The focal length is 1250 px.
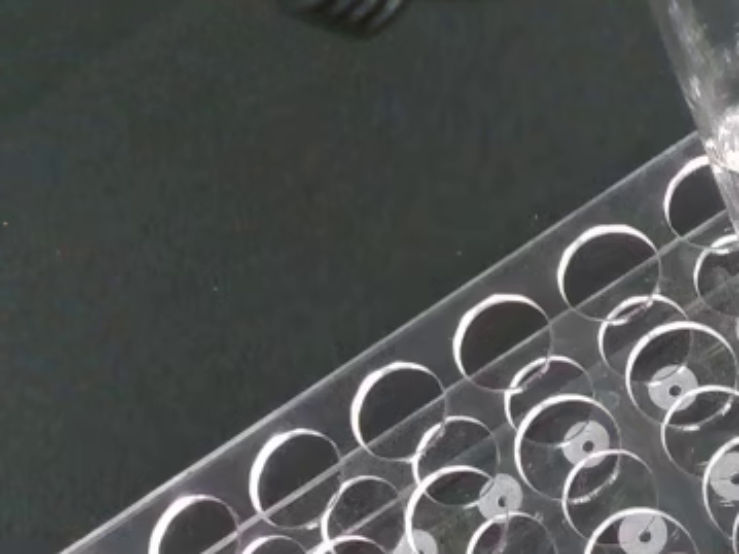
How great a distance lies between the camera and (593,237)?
0.241 meters

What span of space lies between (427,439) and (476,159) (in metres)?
0.092

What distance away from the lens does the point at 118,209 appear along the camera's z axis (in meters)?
0.386

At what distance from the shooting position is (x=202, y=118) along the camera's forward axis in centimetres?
38.8

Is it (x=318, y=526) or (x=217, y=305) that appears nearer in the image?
(x=318, y=526)

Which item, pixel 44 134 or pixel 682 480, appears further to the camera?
pixel 44 134

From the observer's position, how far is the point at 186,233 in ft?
1.221

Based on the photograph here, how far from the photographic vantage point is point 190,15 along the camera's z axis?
1.334 ft

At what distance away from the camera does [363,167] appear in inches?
14.06

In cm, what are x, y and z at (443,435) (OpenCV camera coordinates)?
(1.7, 3.6, 28.4)

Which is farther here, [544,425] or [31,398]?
[31,398]

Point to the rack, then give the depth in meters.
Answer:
(602, 511), 0.285 meters

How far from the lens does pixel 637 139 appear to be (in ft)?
1.071

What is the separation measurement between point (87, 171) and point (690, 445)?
0.211m

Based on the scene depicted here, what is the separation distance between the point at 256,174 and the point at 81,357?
7.4 cm

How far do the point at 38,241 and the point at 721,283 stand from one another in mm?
215

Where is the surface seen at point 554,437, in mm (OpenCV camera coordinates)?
(42, 37, 287)

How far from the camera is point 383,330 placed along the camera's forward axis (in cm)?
33.5
